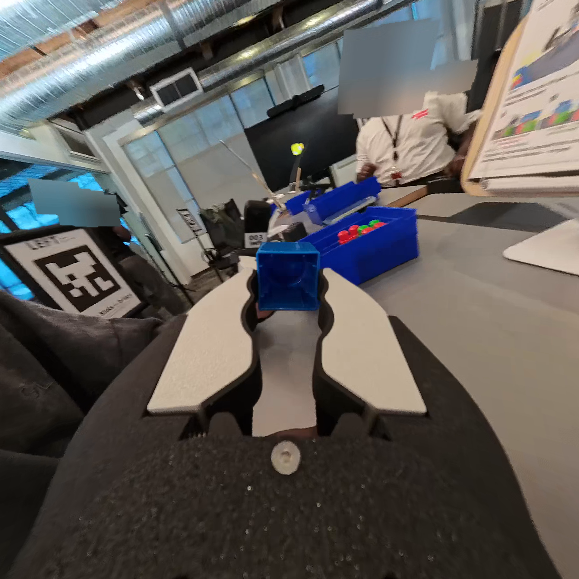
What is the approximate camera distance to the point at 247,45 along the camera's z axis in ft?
12.870

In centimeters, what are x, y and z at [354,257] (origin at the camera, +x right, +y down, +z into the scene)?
(13.3, -6.5, 49.8)

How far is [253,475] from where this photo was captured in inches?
1.83

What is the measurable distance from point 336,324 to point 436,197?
959mm

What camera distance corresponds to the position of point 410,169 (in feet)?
4.108

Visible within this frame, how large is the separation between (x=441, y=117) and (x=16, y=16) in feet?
10.278

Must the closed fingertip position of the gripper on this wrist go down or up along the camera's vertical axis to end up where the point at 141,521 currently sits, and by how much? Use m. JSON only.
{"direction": "down", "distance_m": 0.049}

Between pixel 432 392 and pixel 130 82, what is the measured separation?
17.288ft

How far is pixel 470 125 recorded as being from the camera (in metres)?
1.160

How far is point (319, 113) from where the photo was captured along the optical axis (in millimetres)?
3637

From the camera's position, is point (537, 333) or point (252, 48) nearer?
point (537, 333)

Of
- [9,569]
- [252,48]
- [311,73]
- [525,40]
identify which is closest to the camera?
[9,569]

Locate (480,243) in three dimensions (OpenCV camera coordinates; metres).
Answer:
(0.373, -0.090, 0.475)

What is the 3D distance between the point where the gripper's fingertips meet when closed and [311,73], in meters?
5.659

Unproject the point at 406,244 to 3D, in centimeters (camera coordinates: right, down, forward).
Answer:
(24.4, -9.4, 50.9)

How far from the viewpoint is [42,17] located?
1917mm

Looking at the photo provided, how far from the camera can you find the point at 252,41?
3.907 metres

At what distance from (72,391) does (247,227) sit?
0.379 m

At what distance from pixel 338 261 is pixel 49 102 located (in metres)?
4.047

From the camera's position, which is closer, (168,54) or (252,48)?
(168,54)

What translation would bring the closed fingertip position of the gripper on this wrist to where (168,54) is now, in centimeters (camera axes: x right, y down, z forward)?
(-137.7, -266.9, 262.8)

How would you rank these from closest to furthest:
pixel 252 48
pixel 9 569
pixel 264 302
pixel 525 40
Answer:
pixel 264 302 < pixel 9 569 < pixel 525 40 < pixel 252 48

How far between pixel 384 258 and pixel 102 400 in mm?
522

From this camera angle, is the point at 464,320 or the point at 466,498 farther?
the point at 464,320

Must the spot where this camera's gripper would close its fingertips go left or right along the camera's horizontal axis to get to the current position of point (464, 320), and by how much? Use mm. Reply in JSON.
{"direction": "right", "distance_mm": 238}

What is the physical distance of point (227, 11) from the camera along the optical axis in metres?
2.554

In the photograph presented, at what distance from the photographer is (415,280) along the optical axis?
458mm
